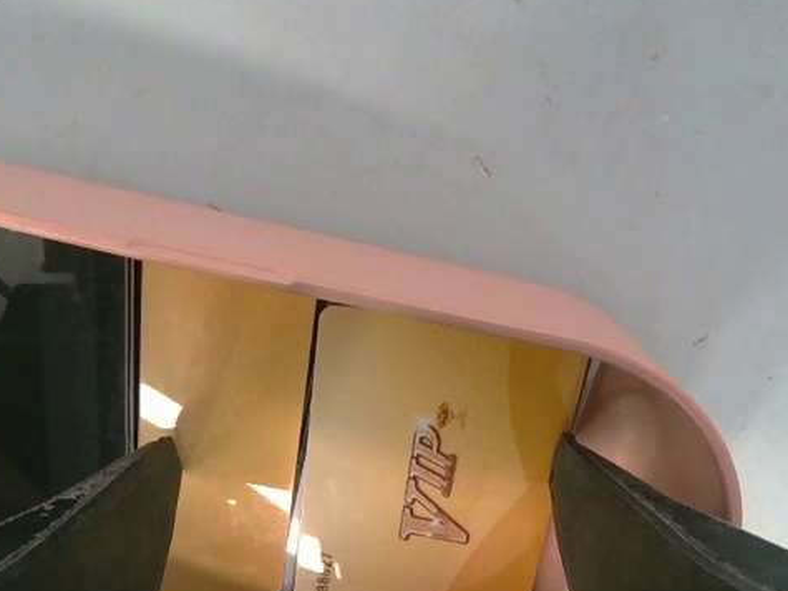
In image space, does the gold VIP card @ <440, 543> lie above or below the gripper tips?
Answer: below
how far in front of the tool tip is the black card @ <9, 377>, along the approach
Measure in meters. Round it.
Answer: 0.01 meters
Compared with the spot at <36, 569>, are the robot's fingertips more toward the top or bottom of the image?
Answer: top
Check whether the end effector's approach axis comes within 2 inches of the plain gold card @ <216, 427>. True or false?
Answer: true
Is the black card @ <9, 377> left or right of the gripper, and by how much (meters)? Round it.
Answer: left by 0.07 meters
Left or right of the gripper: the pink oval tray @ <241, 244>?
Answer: left
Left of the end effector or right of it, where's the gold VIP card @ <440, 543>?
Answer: right
